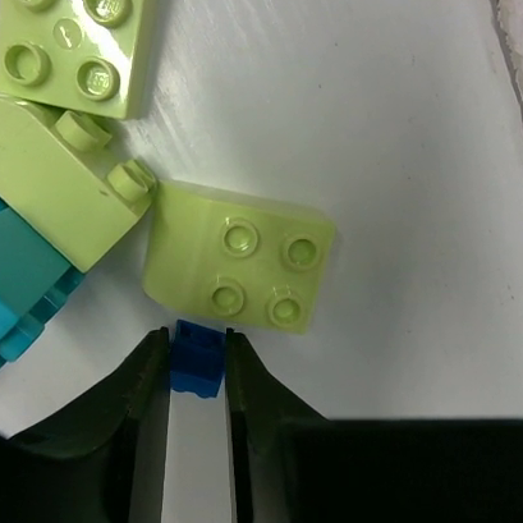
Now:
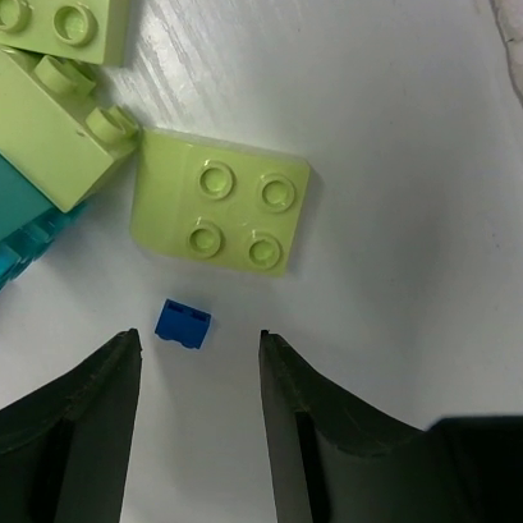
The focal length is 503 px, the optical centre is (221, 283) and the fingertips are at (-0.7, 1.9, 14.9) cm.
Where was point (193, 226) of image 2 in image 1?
[215, 284]
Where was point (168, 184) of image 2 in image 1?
[187, 239]
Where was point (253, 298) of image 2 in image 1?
[268, 353]
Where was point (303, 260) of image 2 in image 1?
[324, 317]
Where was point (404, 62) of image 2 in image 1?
[423, 119]
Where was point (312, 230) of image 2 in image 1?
[329, 286]
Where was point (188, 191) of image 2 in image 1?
[211, 248]
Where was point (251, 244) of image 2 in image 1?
[274, 303]
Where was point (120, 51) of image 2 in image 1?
[138, 104]
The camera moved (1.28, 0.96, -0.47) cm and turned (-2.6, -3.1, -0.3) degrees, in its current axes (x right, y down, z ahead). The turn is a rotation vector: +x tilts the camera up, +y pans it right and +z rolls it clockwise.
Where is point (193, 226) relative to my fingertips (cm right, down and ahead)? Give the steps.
Match in image 1: (215, 284)
Lens distortion: small
With the camera's turn undone = (215, 284) rotated by (2.6, 3.1, 0.3) degrees = (242, 261)
Shift in x = 242 - 193 = 49 px
Pixels from centre = 242 - 221 = 21 px
Depth = (focal length * move right - pixels from centre * move ahead) / shift = (503 * 1.28 - 21 * (-0.47)) / 49 = (643.84 - (-9.87)) / 49 = 653.71 / 49 = 13.3 cm
Right of the camera = (x - centre x) * depth / focal length = (193 - 221) * 13.3 / 503 = -0.7 cm
Down from the camera = (y - centre y) * depth / focal length = (226 - 283) * 13.3 / 503 = -1.5 cm
Offset = (right, down, depth) - fingertips = (-0.7, -1.5, 13.3) - (-0.7, 1.9, 14.9) = (0.0, -3.4, -1.6) cm
Is that point where the fingertips would close? no
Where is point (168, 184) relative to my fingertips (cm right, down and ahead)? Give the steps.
Match in image 1: (187, 239)
Lens distortion: small
With the camera's turn undone = (187, 239) rotated by (2.6, 3.1, 0.3) degrees = (214, 216)
Shift in x = 214 - 168 = 46 px
Pixels from centre = 214 - 221 = -7 px
Depth = (focal length * move right - pixels from centre * move ahead) / shift = (503 * 1.28 - (-7) * (-0.47)) / 46 = (643.84 - 3.29) / 46 = 640.55 / 46 = 13.9 cm
Right of the camera = (x - centre x) * depth / focal length = (168 - 221) * 13.9 / 503 = -1.5 cm
Down from the camera = (y - centre y) * depth / focal length = (184 - 283) * 13.9 / 503 = -2.7 cm
Offset = (right, down, depth) - fingertips = (-1.5, -2.7, 13.9) - (-0.7, 1.9, 14.9) = (-0.8, -4.6, -1.0) cm
Is that point where the fingertips would close? no
